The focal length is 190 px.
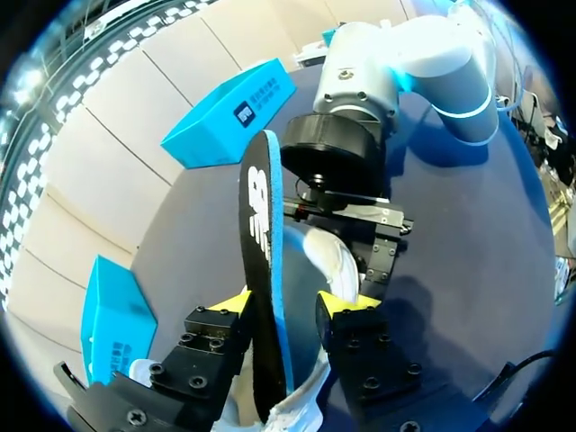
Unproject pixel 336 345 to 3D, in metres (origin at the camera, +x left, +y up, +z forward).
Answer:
(-0.021, -0.053, 0.066)

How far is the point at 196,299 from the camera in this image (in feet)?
0.908

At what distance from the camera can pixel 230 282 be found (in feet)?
0.865

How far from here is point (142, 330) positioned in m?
0.258

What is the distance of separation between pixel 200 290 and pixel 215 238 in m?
0.096

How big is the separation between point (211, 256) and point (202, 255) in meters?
0.031

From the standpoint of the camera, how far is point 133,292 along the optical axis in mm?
338

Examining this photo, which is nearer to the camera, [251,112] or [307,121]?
[307,121]

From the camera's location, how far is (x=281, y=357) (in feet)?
0.282

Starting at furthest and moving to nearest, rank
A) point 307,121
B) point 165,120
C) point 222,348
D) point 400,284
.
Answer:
point 165,120, point 400,284, point 307,121, point 222,348

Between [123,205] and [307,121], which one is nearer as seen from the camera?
[307,121]

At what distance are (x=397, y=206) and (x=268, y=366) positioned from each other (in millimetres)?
142

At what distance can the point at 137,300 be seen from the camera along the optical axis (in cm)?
31.5

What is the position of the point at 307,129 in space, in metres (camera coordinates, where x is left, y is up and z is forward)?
(-0.012, 0.055, 0.104)

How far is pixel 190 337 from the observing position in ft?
0.221

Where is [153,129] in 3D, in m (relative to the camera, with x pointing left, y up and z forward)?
(1.345, 0.923, 1.413)

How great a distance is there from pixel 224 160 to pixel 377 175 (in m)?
0.398

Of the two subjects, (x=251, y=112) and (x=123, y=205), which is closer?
(x=251, y=112)

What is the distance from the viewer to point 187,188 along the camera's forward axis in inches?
19.54

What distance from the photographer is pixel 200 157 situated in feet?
1.504

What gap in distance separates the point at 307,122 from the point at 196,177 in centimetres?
48.8

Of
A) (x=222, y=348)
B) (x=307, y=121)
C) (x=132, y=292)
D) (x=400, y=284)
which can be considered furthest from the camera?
(x=132, y=292)

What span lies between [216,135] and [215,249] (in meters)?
0.236
